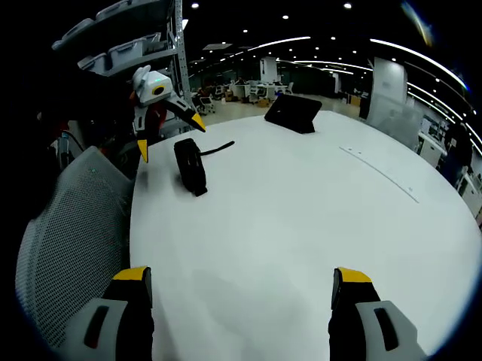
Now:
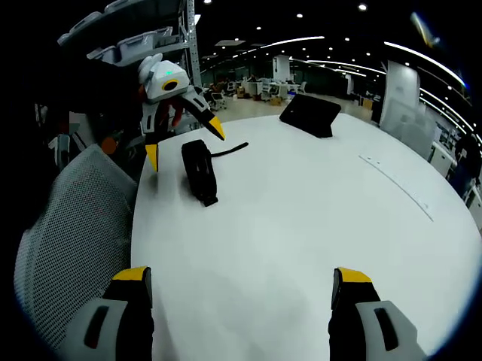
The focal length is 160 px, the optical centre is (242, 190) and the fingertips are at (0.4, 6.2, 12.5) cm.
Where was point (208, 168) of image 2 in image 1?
[197, 162]
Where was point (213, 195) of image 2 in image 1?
[204, 187]
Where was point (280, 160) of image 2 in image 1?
[265, 155]
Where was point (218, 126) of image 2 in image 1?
[199, 121]
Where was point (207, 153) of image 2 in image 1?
[197, 150]
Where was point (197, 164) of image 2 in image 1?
[188, 158]
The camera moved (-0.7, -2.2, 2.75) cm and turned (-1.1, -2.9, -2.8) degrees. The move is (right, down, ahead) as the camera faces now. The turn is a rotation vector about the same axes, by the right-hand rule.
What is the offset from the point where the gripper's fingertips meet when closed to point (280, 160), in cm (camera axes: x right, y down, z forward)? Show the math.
Same point in image 1: (265, 155)
Lens distortion: small
Without the rotation = (265, 155) rotated by (1.1, 2.9, 2.8) degrees = (275, 153)
Shift in y = 153 - 160 = -7 px, too small to triangulate
Estimated depth: about 34.7 cm
Right of the camera: about 8.5 cm
Down from the camera: about -6.7 cm
Offset = (right, down, depth) - fingertips = (8.5, -6.7, 34.7) - (0.4, 6.2, 12.5) = (8.1, -12.9, 22.2) cm
Between the fingers? no
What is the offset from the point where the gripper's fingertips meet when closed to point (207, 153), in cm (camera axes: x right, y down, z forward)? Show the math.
Same point in image 1: (197, 150)
Lens distortion: small
Without the rotation = (197, 150) rotated by (1.1, 2.9, 2.8) degrees = (207, 145)
Shift in y = 145 - 153 = -8 px, too small to triangulate
Estimated depth: about 27.1 cm
Right of the camera: about -6.2 cm
Down from the camera: about -6.6 cm
Offset = (right, down, depth) - fingertips = (-6.2, -6.6, 27.1) - (0.4, 6.2, 12.5) = (-6.6, -12.8, 14.6) cm
Between the fingers? no
